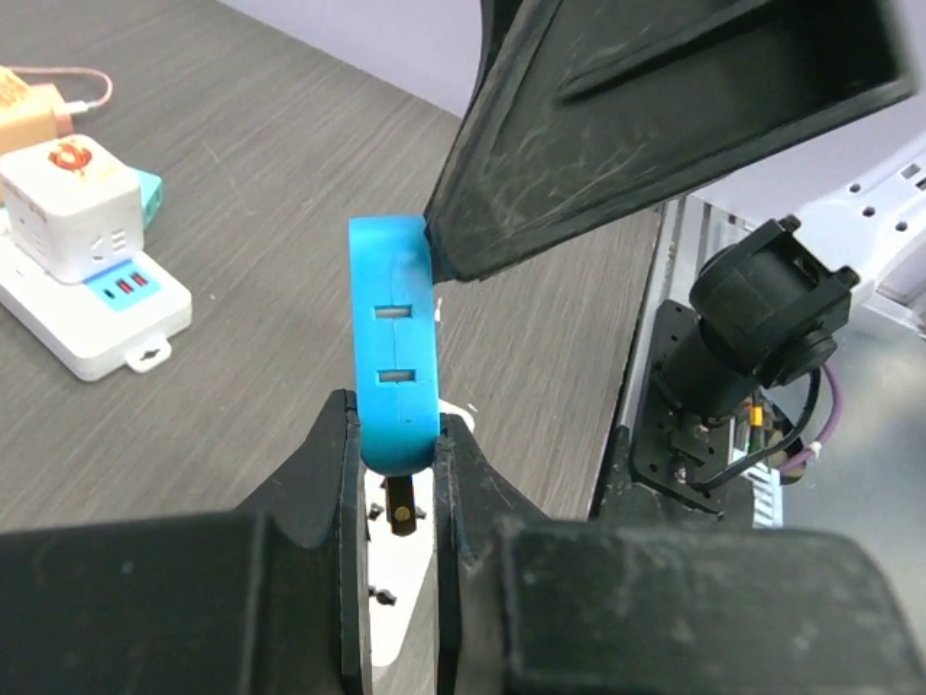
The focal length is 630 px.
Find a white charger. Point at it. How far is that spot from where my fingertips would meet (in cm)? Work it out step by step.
Where the fingertips would meet: at (407, 426), depth ≈ 14.9 cm
White charger: at (70, 187), depth ≈ 33.9 cm
Ahead = object depth - fingertip depth = 33.9 - 14.9 = 19.0 cm
Right of the fingertips ≈ -18.8 cm
Down from the fingertips ≈ -10.6 cm
Straight-line distance = sqrt(ahead^2 + right^2 + down^2) = sqrt(19.0^2 + (-18.8)^2 + (-10.6)^2) = 28.8 cm
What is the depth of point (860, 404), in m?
0.550
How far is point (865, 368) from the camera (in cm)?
58.9
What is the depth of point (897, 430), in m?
0.541
